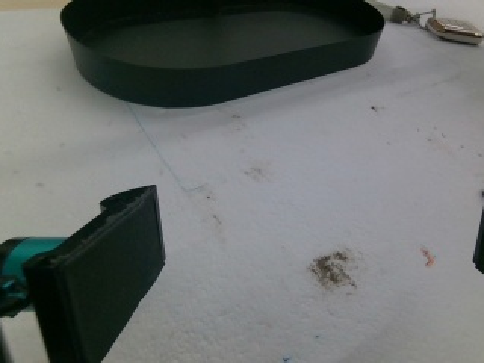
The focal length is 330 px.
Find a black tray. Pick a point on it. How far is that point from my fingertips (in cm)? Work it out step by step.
Where the fingertips would meet: pixel (314, 203), depth ≈ 11.4 cm
Black tray: pixel (191, 53), depth ≈ 28.4 cm
Forward = object depth − fingertip depth = 28.4 − 11.4 = 17.0 cm
Right of the fingertips ≈ -9.2 cm
Down from the fingertips ≈ -11.9 cm
Total distance = √(forward² + right² + down²) = √(17.0² + (-9.2)² + (-11.9)²) = 22.7 cm
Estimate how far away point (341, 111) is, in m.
0.264
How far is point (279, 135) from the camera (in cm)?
23.0
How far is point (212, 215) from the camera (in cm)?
17.4
